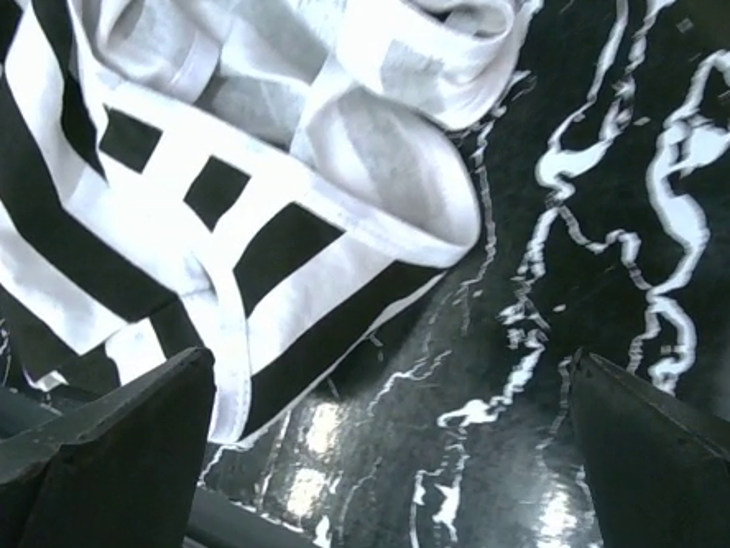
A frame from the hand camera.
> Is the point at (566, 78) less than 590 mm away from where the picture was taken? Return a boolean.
True
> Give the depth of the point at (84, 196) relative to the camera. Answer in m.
0.253 m.
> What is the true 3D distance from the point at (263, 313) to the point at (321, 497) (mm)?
98 mm.
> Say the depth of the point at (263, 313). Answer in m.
0.219 m.
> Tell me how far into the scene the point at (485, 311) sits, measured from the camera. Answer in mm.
249 mm.
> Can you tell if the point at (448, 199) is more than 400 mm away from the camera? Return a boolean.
False
